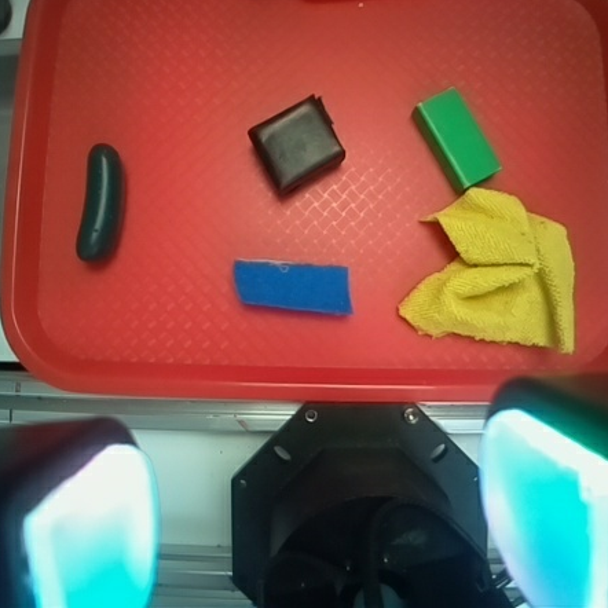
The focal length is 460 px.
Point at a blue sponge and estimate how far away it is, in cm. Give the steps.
Location: (292, 288)
Edges: (234, 284), (349, 292)
Size in the image = sqrt((349 - 234)^2 + (292 - 284)^2) = 115 px
Actual size ≈ 7.1 cm
Distance from the camera = focal length * actual size / size in the image = 460 * 7.1 / 115 = 28.4 cm
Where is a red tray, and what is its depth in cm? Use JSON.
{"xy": [182, 347], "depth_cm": 28.7}
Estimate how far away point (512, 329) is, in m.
0.283
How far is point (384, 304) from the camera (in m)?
0.290
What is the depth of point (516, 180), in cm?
29.7
